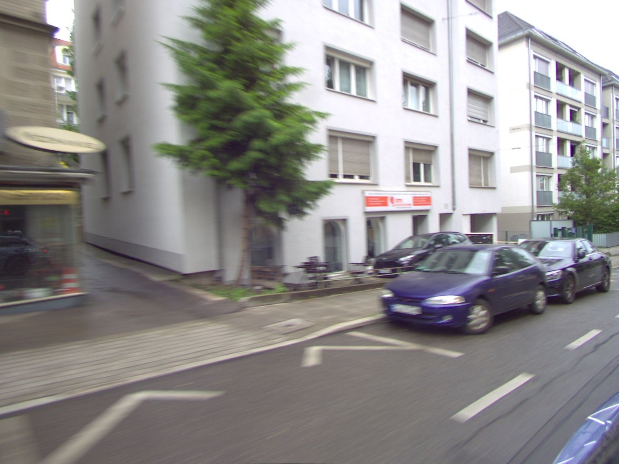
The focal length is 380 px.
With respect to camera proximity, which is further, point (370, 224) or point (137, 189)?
point (370, 224)

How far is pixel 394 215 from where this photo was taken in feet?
53.2

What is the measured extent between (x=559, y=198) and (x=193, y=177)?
1191 inches

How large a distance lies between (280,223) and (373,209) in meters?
6.04

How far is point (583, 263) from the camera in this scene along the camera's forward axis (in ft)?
30.6

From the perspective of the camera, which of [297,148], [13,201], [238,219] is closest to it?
[13,201]

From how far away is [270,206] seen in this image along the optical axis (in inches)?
354

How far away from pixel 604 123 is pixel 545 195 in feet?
45.4

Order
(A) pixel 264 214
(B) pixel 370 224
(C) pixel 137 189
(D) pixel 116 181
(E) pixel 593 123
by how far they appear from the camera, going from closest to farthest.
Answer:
(A) pixel 264 214 → (C) pixel 137 189 → (D) pixel 116 181 → (B) pixel 370 224 → (E) pixel 593 123

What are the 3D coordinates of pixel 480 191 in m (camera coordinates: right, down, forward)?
(8.77, -2.00, 20.11)

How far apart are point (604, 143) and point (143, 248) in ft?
135

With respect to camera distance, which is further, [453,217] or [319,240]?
[453,217]

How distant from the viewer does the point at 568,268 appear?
865cm

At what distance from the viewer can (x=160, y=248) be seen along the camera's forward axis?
1147 centimetres

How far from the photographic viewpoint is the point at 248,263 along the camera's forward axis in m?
11.5

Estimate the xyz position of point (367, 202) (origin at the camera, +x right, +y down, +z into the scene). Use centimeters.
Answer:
(224, -112, 1495)

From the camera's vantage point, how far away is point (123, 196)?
14055 mm

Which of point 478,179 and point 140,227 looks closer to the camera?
point 140,227

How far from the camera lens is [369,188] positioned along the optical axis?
1523 cm

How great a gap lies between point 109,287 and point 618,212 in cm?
3369

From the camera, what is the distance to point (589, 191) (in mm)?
24191

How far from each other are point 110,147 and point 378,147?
1079 cm

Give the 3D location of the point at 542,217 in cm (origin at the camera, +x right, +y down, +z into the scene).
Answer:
(1719, -104, 2921)
